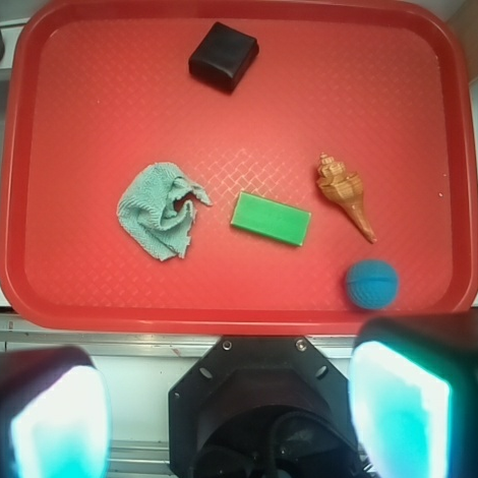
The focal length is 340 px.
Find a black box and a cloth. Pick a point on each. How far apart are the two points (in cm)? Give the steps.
Black box: at (224, 54), depth: about 27.5 cm
Cloth: at (161, 210), depth: about 25.6 cm
Gap across the image: about 14.1 cm
Depth gap = 27.5 - 25.6 = 1.9 cm
Straight-line distance = sqrt(gap across the image^2 + depth gap^2) = sqrt(14.1^2 + 1.9^2) = 14.2 cm
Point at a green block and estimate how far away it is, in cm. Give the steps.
Position in the image: (271, 218)
Opposite edges: (235, 208), (306, 230)
Apparent size = sqrt((306 - 235)^2 + (230 - 208)^2) = 74 px
Physical size: about 6.0 cm
Depth = focal length * physical size / apparent size = 340 * 6.0 / 74 = 27.6 cm
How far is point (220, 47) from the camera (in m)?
0.275
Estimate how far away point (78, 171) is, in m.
0.288
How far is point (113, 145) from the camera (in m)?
0.290
